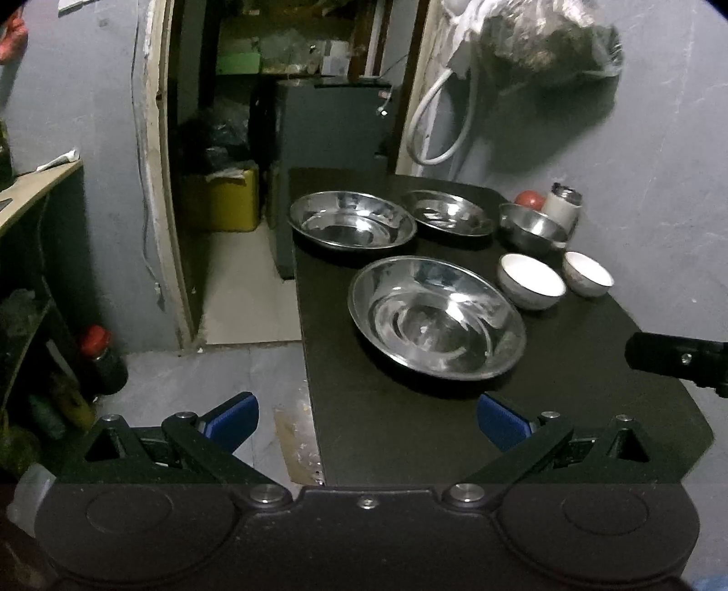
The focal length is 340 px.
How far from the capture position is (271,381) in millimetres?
1122

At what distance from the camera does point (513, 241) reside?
0.46 metres

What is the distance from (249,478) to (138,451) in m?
0.03

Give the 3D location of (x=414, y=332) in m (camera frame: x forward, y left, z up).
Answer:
(0.299, -0.040, -0.018)

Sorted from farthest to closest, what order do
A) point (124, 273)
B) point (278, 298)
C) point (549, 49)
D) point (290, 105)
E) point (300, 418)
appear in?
point (278, 298), point (290, 105), point (124, 273), point (300, 418), point (549, 49)

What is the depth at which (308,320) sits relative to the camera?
0.30 meters

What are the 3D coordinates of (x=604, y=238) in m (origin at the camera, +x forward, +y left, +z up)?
(0.466, -0.400, 0.124)

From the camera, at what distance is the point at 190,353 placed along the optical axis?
1.15 meters

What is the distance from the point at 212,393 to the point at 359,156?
1011 millimetres

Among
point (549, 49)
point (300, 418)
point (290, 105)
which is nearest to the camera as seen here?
point (549, 49)

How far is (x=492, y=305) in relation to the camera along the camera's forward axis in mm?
321

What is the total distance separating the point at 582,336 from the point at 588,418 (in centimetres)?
12.9

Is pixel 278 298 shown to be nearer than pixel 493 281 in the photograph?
No

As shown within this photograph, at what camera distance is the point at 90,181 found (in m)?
0.65

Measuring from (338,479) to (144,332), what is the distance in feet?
3.84

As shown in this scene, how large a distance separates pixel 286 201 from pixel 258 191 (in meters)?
0.55

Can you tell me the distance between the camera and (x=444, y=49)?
60.7 centimetres

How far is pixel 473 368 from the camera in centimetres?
26.9

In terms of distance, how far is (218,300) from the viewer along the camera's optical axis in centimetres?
137.3

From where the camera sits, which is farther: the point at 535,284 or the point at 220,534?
the point at 535,284

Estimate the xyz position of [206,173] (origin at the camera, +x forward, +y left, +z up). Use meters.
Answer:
(1.510, 0.834, 0.710)

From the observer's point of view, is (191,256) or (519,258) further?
(191,256)

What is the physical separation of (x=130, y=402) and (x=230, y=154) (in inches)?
49.84
